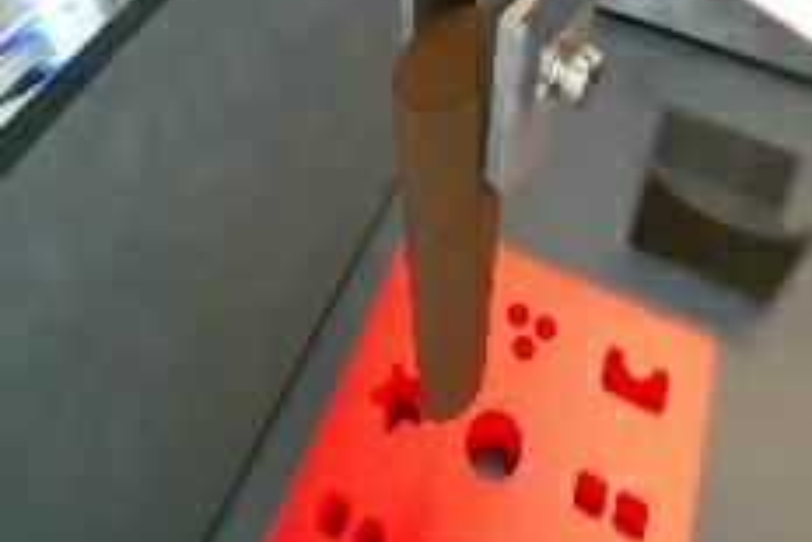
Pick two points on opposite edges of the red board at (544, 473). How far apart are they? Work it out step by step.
True span ≈ 23.6 cm
Edges: (317, 443), (695, 494)
Span in pixels = √((695 − 317)² + (494 − 443)²) = 381 px
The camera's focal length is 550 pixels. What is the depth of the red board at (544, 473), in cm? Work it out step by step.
Distance from the camera = focal length × true span / span in pixels = 550 × 23.6 / 381 = 34.1 cm
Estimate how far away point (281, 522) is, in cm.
33.2
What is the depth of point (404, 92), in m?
0.128
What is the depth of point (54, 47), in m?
0.570
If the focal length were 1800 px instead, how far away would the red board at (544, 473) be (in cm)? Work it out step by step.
Distance from the camera = focal length × true span / span in pixels = 1800 × 23.6 / 381 = 111.5 cm
